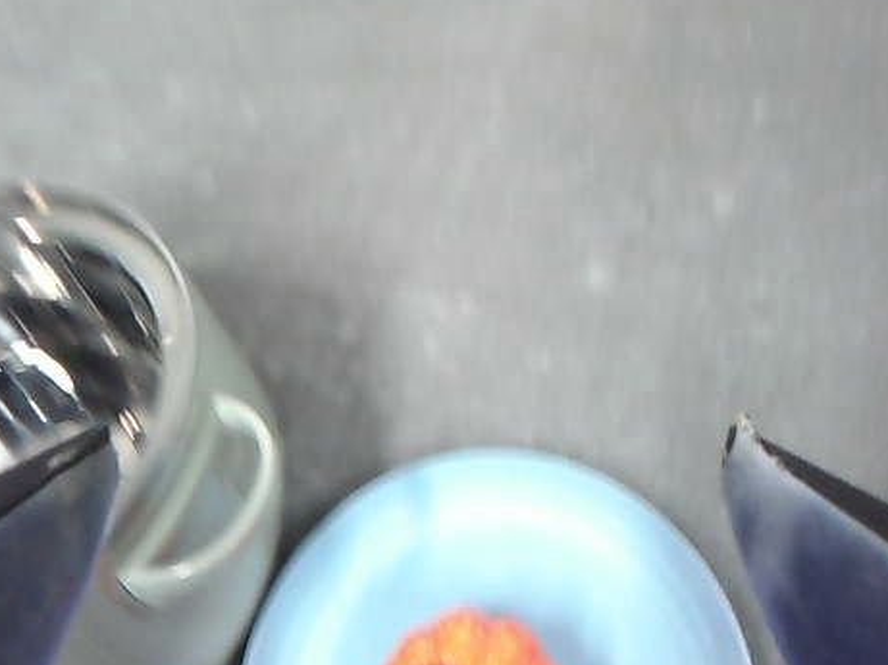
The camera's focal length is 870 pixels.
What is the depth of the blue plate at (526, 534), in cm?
36.1
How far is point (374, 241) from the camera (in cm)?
53.9
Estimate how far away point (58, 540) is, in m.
0.108
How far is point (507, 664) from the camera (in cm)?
31.2
